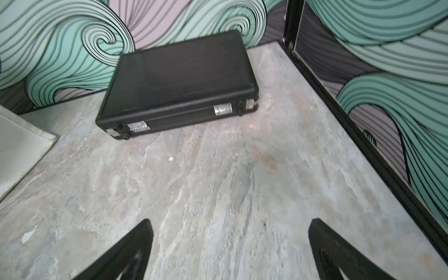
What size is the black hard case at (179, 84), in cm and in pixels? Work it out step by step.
Physical size ≈ 29.0 cm
Edges: (103, 101), (252, 69)
Size in the image = √((252 − 103)² + (101 − 69)²) = 152 px
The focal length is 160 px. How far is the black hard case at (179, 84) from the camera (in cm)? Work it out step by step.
Depth = focal length × physical size / size in the image = 160 × 29.0 / 152 = 30.5 cm
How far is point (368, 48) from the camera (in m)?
0.269
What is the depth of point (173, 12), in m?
0.370
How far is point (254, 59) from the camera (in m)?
0.428
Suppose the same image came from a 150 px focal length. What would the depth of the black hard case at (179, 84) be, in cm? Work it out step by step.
Depth = focal length × physical size / size in the image = 150 × 29.0 / 152 = 28.6 cm
